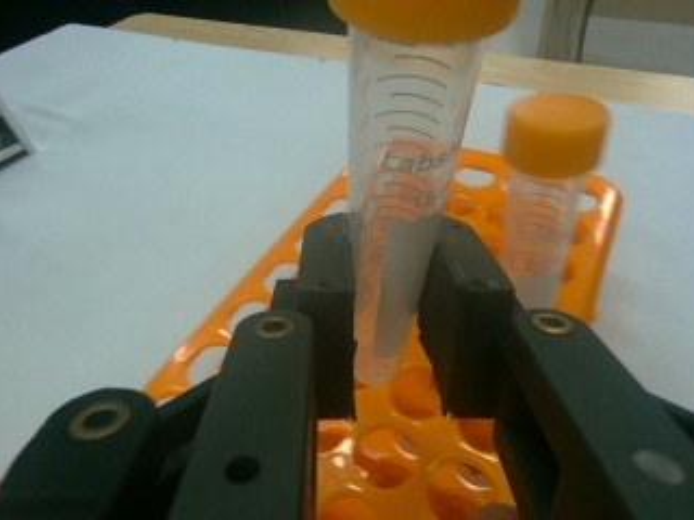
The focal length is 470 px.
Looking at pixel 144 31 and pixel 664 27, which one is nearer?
pixel 144 31

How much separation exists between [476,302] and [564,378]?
0.73 inches

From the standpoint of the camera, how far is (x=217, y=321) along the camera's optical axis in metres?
0.176

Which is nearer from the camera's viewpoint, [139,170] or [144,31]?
[139,170]

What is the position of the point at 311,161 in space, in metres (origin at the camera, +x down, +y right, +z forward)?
(-0.069, -0.025, 0.329)

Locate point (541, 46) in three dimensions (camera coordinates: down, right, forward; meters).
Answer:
(-0.671, 0.609, 1.466)

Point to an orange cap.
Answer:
[426,14]

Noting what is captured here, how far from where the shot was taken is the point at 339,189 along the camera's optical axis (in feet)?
0.735

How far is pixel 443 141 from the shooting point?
65 millimetres

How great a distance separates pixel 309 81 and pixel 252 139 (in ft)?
0.320

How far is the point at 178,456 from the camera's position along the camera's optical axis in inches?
2.58

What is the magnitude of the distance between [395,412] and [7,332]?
0.224 meters

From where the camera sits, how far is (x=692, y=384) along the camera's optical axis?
18.8 centimetres

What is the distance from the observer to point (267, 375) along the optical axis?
6.3cm

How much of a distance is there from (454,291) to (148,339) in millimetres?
200

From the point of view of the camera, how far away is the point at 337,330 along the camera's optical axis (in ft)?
0.256

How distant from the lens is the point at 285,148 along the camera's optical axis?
345mm

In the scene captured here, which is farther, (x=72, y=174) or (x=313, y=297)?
(x=72, y=174)
